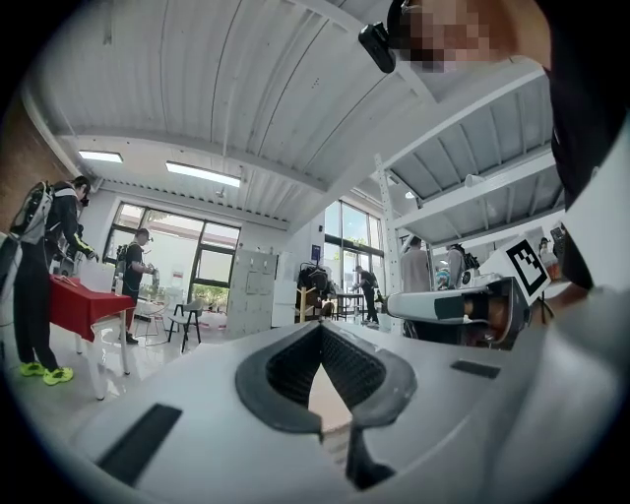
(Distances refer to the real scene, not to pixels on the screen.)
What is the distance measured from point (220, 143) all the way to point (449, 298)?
2652 mm

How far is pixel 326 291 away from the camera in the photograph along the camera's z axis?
3.943 meters

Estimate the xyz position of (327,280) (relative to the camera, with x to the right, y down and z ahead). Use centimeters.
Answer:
(24.2, 81.1, 370.4)

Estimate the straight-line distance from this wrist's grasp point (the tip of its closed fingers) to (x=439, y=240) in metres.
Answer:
1.238

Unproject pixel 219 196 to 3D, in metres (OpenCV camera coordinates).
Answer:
(-1.721, -0.905, 2.232)

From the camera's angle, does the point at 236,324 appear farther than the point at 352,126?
Yes

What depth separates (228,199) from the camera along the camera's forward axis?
303.3 cm

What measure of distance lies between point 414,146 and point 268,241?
3.678 metres

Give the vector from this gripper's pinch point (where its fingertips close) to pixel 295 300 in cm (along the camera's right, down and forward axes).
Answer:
(-51.1, 115.5, 316.0)

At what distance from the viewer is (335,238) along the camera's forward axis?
17.430ft

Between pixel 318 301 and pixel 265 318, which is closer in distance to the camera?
pixel 265 318

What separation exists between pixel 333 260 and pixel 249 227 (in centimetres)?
287.9

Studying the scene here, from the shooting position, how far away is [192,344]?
5.785 feet

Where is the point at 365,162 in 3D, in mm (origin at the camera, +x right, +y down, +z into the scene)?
(647, -1154, 1793)

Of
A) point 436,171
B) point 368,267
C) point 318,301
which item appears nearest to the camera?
point 436,171

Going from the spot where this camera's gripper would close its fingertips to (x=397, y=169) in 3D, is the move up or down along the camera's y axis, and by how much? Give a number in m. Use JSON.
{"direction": "up", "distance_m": 0.592}

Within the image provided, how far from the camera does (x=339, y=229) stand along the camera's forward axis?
5.530 meters

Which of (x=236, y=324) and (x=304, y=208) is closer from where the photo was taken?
(x=236, y=324)

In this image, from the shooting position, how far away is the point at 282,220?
403.3 cm

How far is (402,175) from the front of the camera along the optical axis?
0.920 metres

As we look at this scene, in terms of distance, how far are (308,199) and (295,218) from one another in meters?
0.866

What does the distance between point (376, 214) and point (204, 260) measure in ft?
22.849

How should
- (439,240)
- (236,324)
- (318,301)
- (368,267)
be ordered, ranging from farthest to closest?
(368,267)
(318,301)
(236,324)
(439,240)

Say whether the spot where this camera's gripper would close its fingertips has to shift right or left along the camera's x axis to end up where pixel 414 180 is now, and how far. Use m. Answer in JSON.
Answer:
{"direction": "right", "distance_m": 0.723}

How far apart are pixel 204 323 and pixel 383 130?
14.473 ft

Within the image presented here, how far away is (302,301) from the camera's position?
2.308ft

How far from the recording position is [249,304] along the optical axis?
279.6cm
